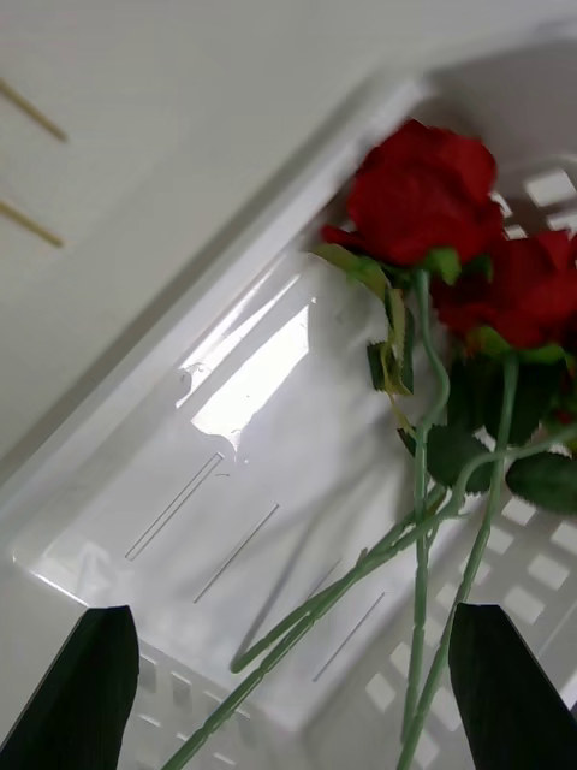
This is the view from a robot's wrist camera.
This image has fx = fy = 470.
Tell me if the red flowers would slide into a 3 centimeters opening without touching the sides. no
